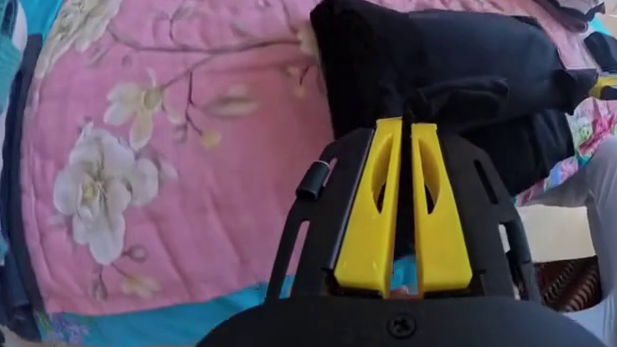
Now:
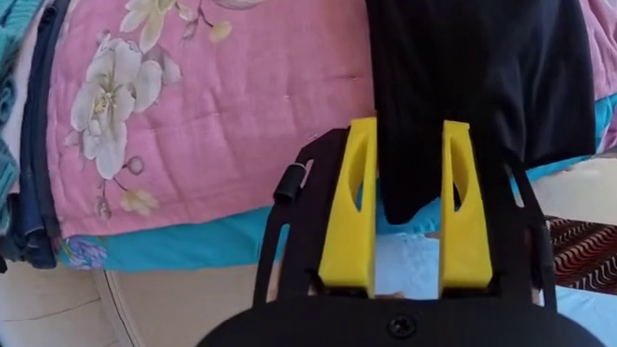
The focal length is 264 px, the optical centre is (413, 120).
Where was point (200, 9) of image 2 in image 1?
[187, 115]
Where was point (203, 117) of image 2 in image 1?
[203, 213]
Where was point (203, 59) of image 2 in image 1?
[198, 163]
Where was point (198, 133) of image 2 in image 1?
[200, 227]
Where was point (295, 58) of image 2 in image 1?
[278, 164]
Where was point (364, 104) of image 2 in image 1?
hidden
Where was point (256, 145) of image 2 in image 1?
[253, 236]
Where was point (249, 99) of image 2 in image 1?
[244, 199]
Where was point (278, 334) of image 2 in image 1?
on the gripper
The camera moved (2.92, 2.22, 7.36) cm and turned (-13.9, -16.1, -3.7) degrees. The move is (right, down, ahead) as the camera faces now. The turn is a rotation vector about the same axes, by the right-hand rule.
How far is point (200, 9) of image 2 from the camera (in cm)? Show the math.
Same point in image 1: (187, 115)
Lens distortion: too large to triangulate
Depth ≈ 16.7 cm
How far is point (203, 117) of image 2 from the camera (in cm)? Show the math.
Same point in image 1: (203, 213)
Lens distortion: too large to triangulate
Depth ≈ 15.9 cm
